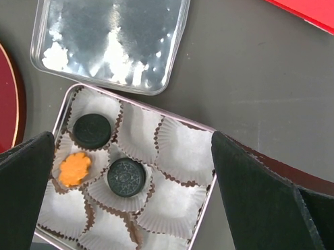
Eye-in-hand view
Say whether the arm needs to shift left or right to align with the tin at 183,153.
right
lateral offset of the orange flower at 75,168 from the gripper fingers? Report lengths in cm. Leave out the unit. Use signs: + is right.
-7
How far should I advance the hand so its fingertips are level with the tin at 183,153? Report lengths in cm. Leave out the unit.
6
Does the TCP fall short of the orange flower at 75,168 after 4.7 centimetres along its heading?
Yes.
